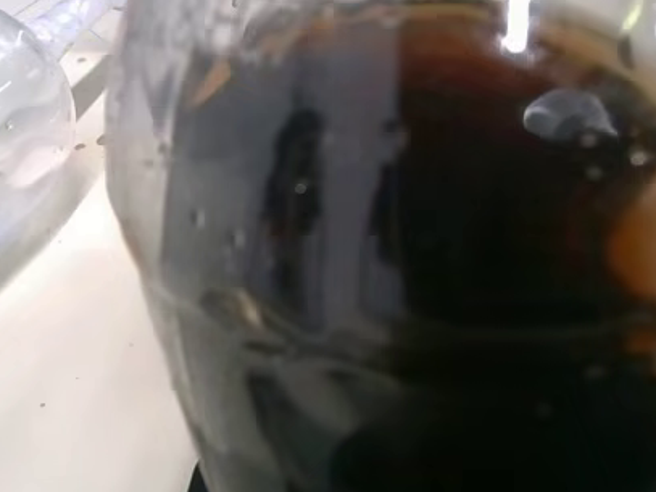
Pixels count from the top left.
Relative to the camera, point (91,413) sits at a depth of fifteen centimetres.
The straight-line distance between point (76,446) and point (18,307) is five centimetres.
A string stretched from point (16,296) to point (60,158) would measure four centimetres.
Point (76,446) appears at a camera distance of fifteen centimetres.
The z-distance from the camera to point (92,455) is fifteen centimetres.
